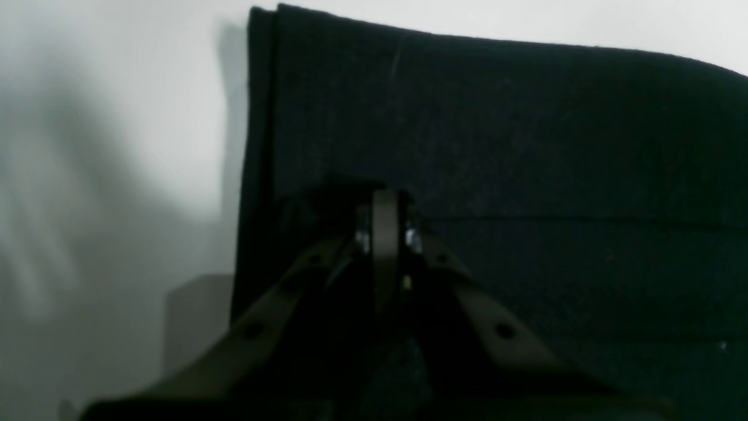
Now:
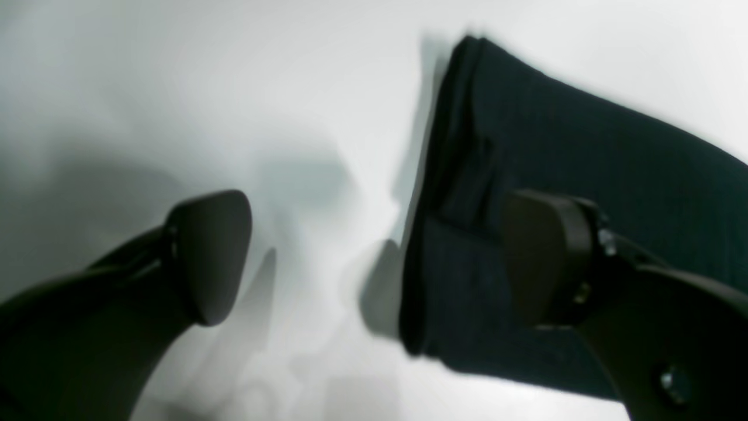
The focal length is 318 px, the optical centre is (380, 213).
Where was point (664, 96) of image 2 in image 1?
out of view
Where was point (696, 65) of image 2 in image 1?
out of view
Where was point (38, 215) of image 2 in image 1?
out of view
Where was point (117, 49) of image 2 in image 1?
out of view
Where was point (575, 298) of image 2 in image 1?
on the gripper
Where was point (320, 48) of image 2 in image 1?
out of view
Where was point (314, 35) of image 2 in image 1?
out of view
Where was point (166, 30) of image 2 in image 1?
out of view
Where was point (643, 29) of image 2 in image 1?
out of view
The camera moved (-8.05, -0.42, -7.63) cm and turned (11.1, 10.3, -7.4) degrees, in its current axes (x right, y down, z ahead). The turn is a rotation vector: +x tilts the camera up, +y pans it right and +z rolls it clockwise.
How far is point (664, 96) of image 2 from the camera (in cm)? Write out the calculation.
Same point in image 1: out of view, so can't triangulate
Depth: about 24.0 cm
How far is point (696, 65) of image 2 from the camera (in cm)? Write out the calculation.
Same point in image 1: out of view, so can't triangulate
Depth: about 25.1 cm
